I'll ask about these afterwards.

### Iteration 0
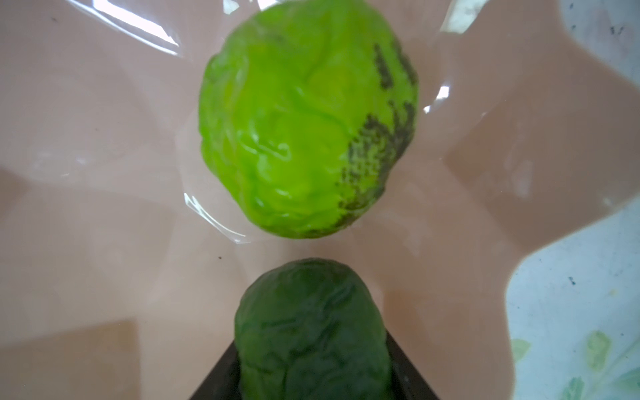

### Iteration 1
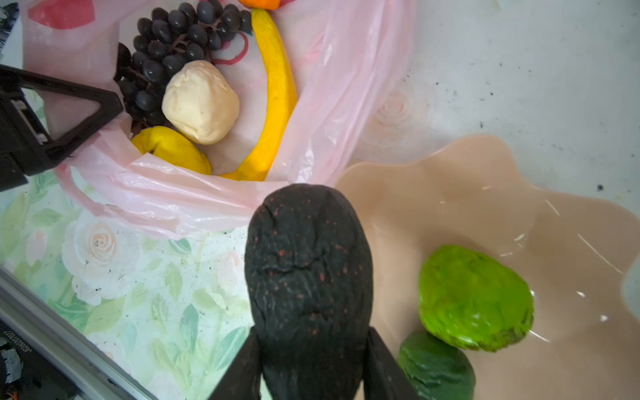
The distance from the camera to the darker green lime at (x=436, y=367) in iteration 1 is 15.9 centimetres.
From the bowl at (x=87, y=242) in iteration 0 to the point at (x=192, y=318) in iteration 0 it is 5.8 centimetres.

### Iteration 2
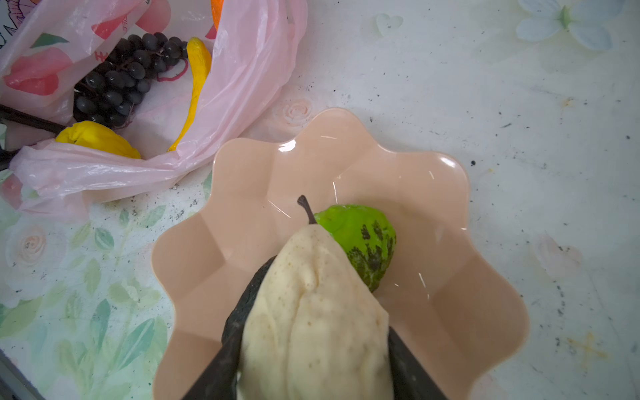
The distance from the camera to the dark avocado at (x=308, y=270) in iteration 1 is 7.5 centimetres.

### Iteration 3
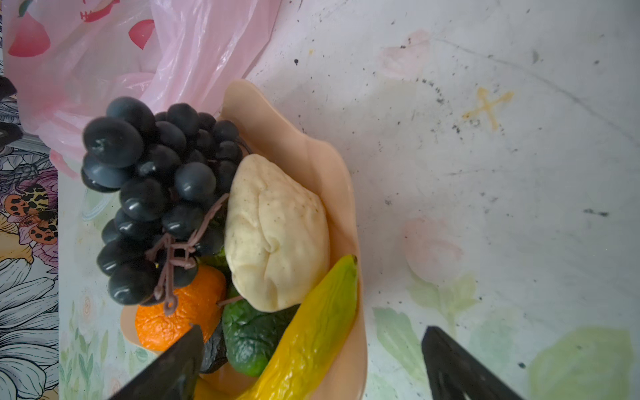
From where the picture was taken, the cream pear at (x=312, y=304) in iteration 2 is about 7.6 centimetres away.
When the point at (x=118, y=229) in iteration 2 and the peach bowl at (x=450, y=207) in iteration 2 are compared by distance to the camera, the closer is the peach bowl at (x=450, y=207) in iteration 2.
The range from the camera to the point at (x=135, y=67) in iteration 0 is 9.5 centimetres.
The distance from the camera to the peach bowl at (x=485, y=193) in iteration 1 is 17.7 centimetres.
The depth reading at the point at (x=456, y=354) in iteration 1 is 16.2 centimetres.
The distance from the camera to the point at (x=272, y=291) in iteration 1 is 7.6 centimetres.
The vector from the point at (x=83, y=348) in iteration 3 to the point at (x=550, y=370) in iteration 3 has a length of 68.9 centimetres.
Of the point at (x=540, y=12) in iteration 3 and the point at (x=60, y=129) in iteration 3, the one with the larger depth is the point at (x=60, y=129) in iteration 3.
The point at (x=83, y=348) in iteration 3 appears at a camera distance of 44.2 centimetres.
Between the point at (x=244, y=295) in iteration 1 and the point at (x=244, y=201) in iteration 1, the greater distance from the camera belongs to the point at (x=244, y=295) in iteration 1.
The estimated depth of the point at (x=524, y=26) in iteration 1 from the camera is 22.1 centimetres.
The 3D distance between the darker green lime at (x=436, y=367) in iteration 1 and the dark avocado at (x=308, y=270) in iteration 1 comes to 14.9 centimetres.
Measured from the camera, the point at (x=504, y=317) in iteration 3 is 12.9 centimetres away.
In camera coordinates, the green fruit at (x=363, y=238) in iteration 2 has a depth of 14.8 centimetres.
